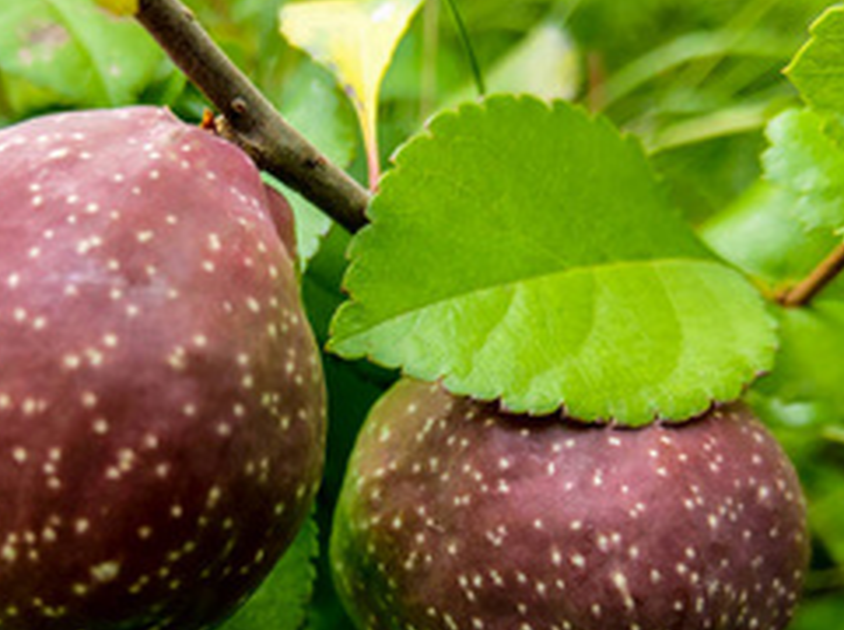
How far away from the viewer does the green leaf near (x=548, y=274) sit?
(A) 17.4 cm
(B) 8.4 cm
(C) 36.1 cm
(D) 74.7 cm
(A)
Can you tell me which is farther away, the point at (x=425, y=229) or the yellow leaf near (x=355, y=43)?
(A) the point at (x=425, y=229)
(B) the yellow leaf near (x=355, y=43)
(B)
How far does the speckled pear near (x=50, y=418) lie from the point of view of this shot?
(A) 14.4 cm
(B) 22.2 cm
(A)
How much distance separates the camera from the point at (x=92, y=215)?
(A) 8.5 cm
(B) 14.9 cm
(C) 26.2 cm
(B)
How far is the yellow leaf near (x=355, y=43) from the green leaf near (x=548, y=274)?
(A) 6.3 cm
(B) 4.4 cm
(C) 3.1 cm
(D) 2.2 cm
(B)
For this image, is the point at (x=113, y=481) less than 30 cm away from the camera?
(A) No
(B) Yes
(B)
How far from the camera would you say the point at (x=443, y=526) is?
(A) 17.0 cm
(B) 34.0 cm
(A)
For the log: distance between the speckled pear near (x=50, y=418) and the point at (x=113, y=481)?
0.7 cm
